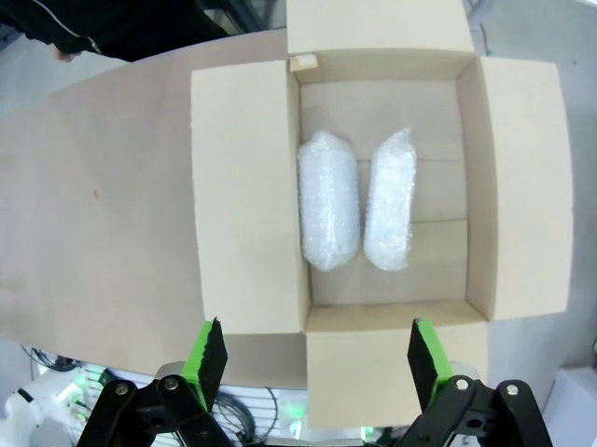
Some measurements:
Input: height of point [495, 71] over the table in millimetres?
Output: ~106 millimetres.
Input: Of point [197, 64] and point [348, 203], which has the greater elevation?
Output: Point [348, 203].
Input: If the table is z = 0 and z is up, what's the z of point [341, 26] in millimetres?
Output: ~106 millimetres.
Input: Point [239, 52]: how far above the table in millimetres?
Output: ~0 millimetres.
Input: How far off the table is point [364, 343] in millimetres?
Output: ~108 millimetres.
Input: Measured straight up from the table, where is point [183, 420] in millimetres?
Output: ~430 millimetres.
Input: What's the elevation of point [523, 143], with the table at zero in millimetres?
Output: ~107 millimetres.
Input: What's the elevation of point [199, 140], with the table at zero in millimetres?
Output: ~123 millimetres.
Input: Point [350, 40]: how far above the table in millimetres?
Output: ~106 millimetres.
